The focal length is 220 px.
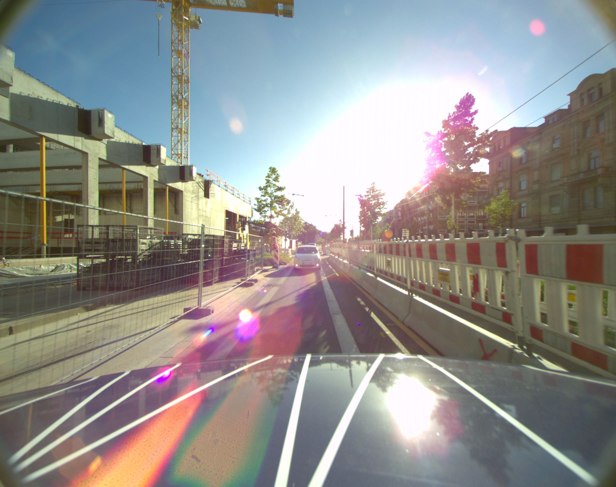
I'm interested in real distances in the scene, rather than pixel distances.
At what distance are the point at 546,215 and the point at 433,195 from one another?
108 ft

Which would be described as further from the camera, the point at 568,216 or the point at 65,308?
the point at 568,216

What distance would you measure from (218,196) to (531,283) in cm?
2486

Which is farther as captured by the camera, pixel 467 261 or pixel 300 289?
pixel 300 289

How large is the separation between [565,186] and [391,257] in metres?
34.3

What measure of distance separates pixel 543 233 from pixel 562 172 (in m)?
7.47

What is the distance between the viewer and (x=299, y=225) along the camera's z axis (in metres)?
44.0

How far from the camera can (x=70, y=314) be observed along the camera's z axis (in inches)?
186

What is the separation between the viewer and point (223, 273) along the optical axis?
30.5 ft

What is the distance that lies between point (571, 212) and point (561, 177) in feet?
14.9

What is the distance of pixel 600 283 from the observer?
1315 millimetres

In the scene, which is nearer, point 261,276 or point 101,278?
point 101,278

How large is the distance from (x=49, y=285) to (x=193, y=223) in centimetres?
1152

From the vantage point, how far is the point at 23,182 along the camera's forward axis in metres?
18.9

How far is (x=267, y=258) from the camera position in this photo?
1654cm

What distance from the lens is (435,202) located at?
7.50 metres

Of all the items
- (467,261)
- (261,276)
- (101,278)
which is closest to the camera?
(467,261)

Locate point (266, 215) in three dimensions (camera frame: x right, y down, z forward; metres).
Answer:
(-3.82, -2.75, 19.50)

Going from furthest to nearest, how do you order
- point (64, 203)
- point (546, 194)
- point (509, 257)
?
point (546, 194)
point (64, 203)
point (509, 257)

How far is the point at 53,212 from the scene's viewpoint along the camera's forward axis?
2259 centimetres

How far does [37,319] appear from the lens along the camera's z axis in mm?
4350

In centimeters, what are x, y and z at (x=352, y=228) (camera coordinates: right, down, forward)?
(484, -198, 2434)

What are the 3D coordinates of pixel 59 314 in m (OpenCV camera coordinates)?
(-5.48, 1.49, 4.75)
